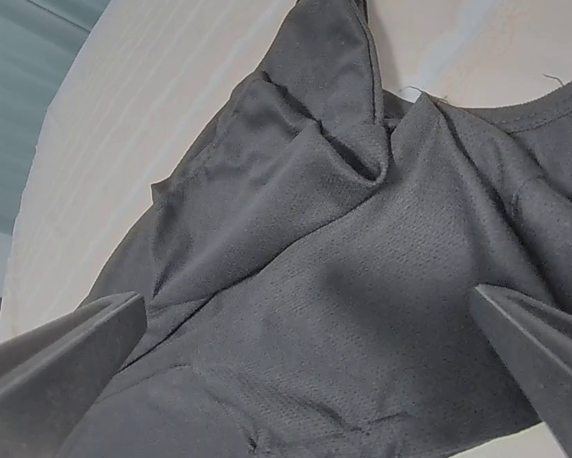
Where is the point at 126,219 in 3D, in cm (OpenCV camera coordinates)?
(-15.5, -0.4, 33.7)

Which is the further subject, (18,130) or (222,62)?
(18,130)

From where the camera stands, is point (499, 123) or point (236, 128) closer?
point (499, 123)

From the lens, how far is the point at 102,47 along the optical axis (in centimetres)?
75.4

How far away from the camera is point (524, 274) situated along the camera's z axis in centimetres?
9.3

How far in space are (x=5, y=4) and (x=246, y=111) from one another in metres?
1.737

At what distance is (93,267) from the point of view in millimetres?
377

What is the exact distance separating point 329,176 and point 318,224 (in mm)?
23

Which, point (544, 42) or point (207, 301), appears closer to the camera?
point (544, 42)

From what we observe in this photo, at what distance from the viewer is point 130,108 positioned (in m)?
0.420

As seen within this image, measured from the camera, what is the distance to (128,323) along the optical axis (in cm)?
9.5

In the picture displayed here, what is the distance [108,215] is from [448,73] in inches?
14.42

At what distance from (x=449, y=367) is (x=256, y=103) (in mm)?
154

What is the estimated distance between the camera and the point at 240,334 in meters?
0.176

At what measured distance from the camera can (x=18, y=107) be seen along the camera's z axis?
1520 mm

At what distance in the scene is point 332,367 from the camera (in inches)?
5.34

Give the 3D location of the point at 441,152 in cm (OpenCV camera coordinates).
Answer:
(5.4, -2.4, 11.6)

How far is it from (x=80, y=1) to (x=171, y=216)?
1616 mm

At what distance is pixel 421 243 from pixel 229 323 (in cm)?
10.6

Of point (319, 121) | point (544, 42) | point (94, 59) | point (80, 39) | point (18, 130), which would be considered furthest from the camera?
point (18, 130)

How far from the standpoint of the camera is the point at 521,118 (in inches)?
4.12

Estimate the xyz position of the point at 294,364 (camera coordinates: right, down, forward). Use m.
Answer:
(0.003, 0.055, 0.148)

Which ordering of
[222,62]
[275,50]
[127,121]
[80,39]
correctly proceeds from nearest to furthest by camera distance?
[275,50]
[222,62]
[127,121]
[80,39]
